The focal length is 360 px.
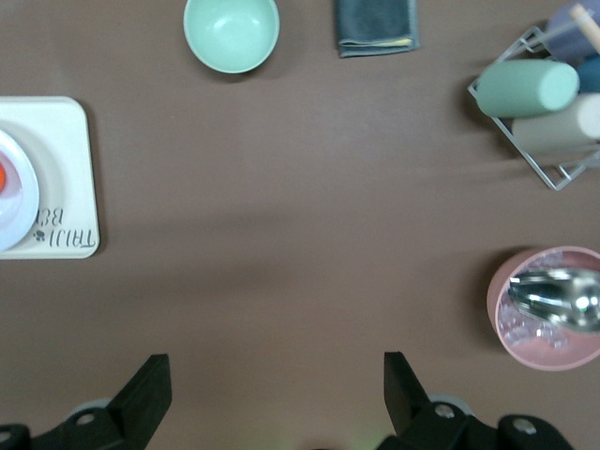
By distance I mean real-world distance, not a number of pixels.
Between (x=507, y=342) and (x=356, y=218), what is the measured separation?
12.49 inches

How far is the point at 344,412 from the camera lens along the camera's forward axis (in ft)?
2.225

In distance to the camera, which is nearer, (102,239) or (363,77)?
(363,77)

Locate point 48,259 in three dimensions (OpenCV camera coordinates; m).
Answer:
(-0.445, 0.057, 0.630)

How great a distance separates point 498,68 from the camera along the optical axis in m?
0.496

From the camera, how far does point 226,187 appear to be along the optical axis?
60.7 cm

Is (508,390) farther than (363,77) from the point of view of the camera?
Yes

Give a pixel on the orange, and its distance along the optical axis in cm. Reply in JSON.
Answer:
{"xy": [3, 175], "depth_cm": 60.1}

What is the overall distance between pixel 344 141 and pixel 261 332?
364 mm

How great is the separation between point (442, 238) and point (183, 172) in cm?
45.3

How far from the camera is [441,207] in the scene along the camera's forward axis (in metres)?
0.610

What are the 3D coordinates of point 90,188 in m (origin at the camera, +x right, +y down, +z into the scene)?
(-0.356, -0.063, 0.606)

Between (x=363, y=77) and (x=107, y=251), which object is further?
(x=107, y=251)

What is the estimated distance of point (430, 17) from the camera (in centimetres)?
55.8

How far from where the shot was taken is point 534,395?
2.199 feet

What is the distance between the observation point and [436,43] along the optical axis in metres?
0.565

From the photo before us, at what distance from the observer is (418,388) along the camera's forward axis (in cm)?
11.9

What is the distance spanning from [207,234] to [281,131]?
0.702 ft
